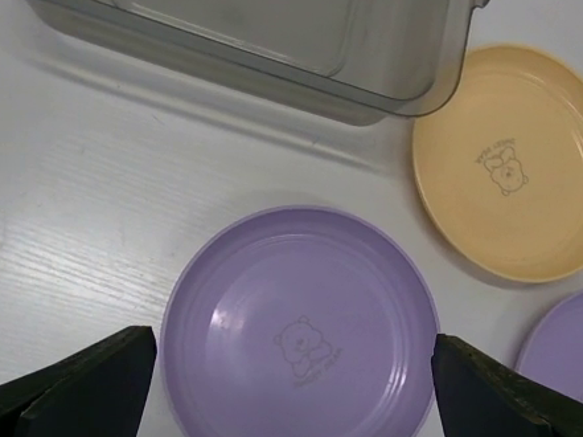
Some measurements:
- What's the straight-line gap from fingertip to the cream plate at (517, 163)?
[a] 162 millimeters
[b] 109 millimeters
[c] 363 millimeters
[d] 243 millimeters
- c
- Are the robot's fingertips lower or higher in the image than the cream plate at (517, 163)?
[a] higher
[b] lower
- b
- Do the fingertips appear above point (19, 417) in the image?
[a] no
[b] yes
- b
